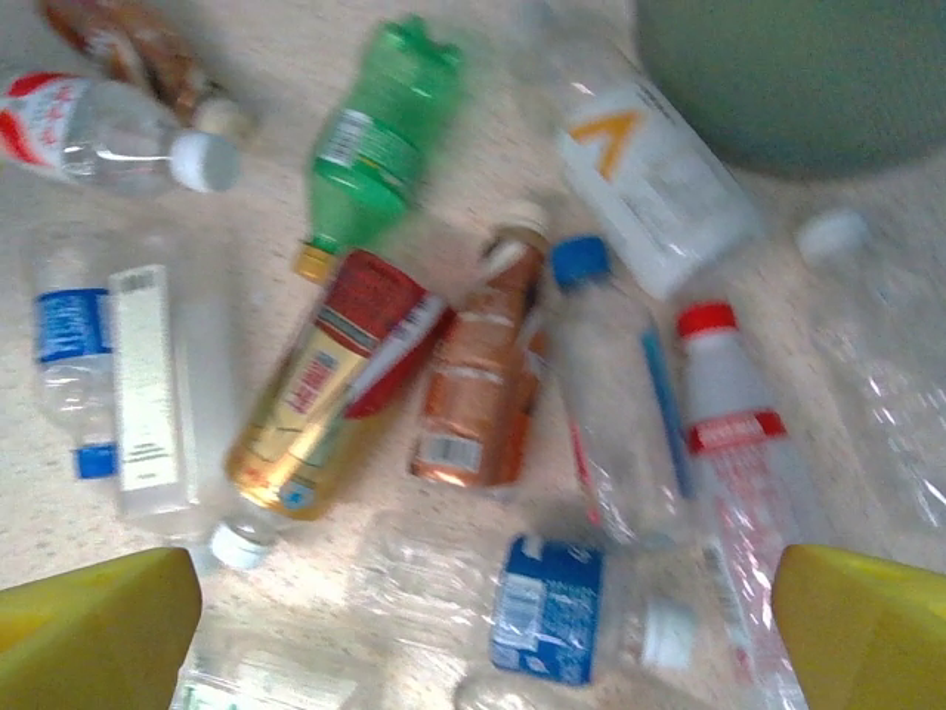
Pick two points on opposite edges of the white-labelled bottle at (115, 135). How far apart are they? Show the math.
True size ≈ 5.8 cm
Edges: (103, 189), (127, 85)
Size in the image = sqrt((127 - 103)^2 + (189 - 85)^2) = 107 px
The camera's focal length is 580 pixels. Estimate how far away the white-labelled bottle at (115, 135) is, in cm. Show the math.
Distance = focal length * true size / size in the image = 580 * 5.8 / 107 = 31.4 cm
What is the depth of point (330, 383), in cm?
28.9
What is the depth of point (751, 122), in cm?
28.4
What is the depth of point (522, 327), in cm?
29.5
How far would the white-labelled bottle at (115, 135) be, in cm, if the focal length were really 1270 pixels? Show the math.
Distance = focal length * true size / size in the image = 1270 * 5.8 / 107 = 68.8 cm
